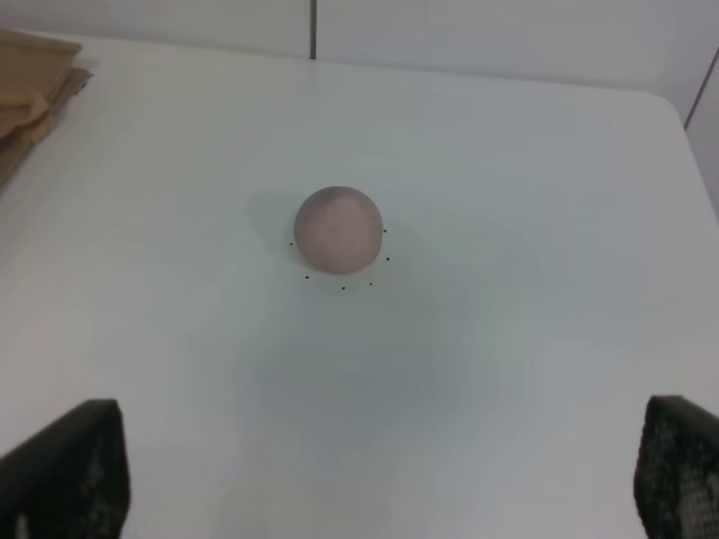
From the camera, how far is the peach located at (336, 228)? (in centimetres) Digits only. 48.3
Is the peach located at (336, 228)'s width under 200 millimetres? Yes.
